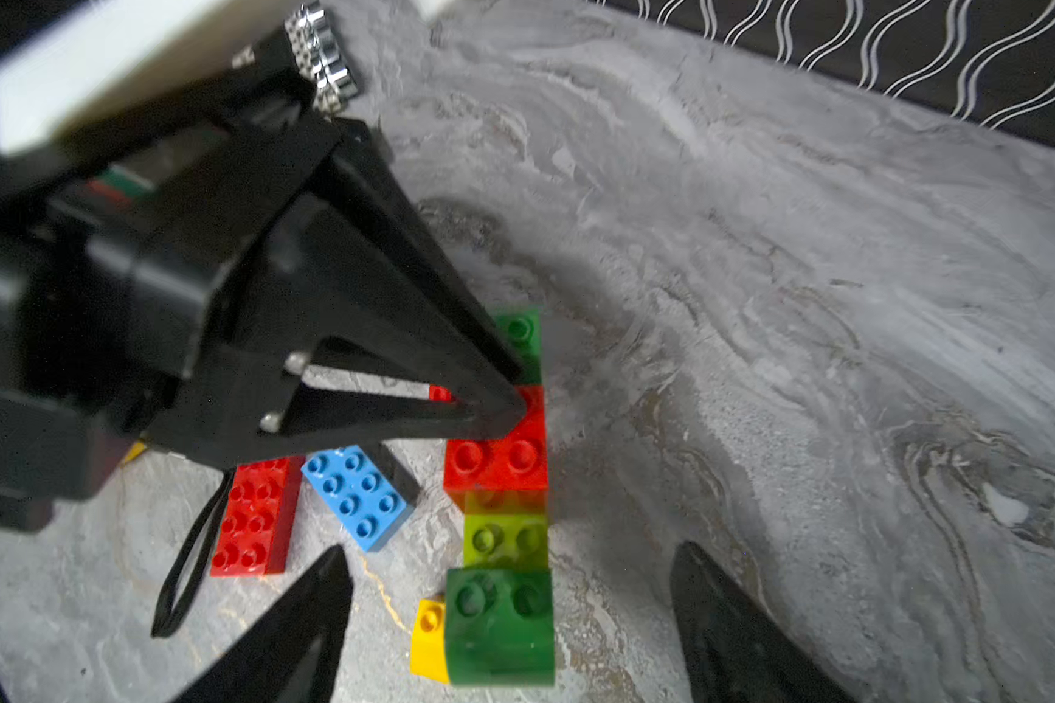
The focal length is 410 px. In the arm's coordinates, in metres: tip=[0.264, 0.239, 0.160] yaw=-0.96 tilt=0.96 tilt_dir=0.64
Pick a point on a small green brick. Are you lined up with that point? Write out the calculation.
Small green brick: pixel (498, 630)
Where the gripper would land if lowered straight down: (521, 572)
Gap right in the picture ≈ -0.006 m
Gap up in the picture ≈ -0.014 m
Picture right, in the arm's axes = (cos(yaw), sin(yaw)) = (cos(-0.96), sin(-0.96)) = (0.574, -0.819)
Picture up, in the arm's axes = (-sin(yaw), cos(yaw)) = (0.819, 0.574)
Move = gap right * picture right + gap up * picture up = -0.006 * (0.574, -0.819) + (-0.014) * (0.819, 0.574) = (-0.015, -0.003) m
Goal = tip + move = (0.264, 0.239) + (-0.015, -0.003) = (0.249, 0.236) m
Distance to move = sqrt((-0.015)^2 + (-0.003)^2) = 0.015 m
Lined up (within 0.02 m)? 0.015 < 0.02, so yes
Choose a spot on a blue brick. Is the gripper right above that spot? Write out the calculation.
Blue brick: pixel (345, 475)
Where the gripper would land if lowered straight down: (521, 572)
Gap right in the picture ≈ -0.108 m
Gap up in the picture ≈ 0.046 m
Picture right, in the arm's axes = (cos(yaw), sin(yaw)) = (cos(-0.96), sin(-0.96)) = (0.574, -0.819)
Picture up, in the arm's axes = (-sin(yaw), cos(yaw)) = (0.819, 0.574)
Move = gap right * picture right + gap up * picture up = -0.108 * (0.574, -0.819) + 0.046 * (0.819, 0.574) = (-0.024, 0.115) m
Goal = tip + move = (0.264, 0.239) + (-0.024, 0.115) = (0.240, 0.354) m
Distance to move = sqrt((-0.024)^2 + 0.115^2) = 0.117 m
Lined up (within 0.02 m)? 0.117 >= 0.02, so no
